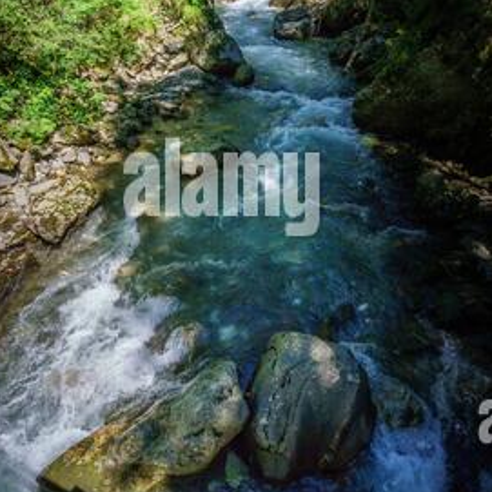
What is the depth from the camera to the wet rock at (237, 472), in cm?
415.6
